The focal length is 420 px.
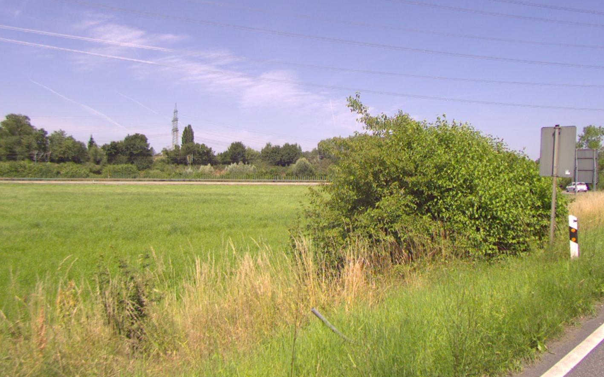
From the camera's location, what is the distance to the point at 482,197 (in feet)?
32.4

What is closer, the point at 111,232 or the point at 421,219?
the point at 421,219

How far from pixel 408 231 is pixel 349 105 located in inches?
143

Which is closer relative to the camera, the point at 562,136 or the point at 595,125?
the point at 562,136

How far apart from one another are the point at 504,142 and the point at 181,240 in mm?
12707

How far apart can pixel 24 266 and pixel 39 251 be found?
2.63 meters

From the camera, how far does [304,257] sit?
15.0 meters

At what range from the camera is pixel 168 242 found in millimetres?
17437

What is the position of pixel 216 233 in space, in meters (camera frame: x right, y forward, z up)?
(-4.01, 19.78, -2.04)

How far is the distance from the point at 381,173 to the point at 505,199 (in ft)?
12.1

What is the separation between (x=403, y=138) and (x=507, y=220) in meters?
3.04

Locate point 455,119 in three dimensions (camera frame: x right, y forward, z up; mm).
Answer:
(4325, 12112, 1868)

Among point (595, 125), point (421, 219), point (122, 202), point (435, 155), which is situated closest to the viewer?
point (421, 219)

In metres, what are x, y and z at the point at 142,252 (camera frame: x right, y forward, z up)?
(-5.64, 14.75, -2.19)

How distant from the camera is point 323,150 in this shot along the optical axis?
34.3 ft

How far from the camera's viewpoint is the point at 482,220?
9658mm

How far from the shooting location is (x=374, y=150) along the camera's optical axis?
8.64 meters

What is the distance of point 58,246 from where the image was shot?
15964 mm

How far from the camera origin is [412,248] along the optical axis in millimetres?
8282

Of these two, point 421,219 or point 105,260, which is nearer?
point 421,219

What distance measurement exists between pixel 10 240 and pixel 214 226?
8.88m

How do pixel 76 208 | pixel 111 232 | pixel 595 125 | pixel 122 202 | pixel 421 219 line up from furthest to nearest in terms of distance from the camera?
pixel 595 125, pixel 122 202, pixel 76 208, pixel 111 232, pixel 421 219

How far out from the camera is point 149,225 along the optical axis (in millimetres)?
21344
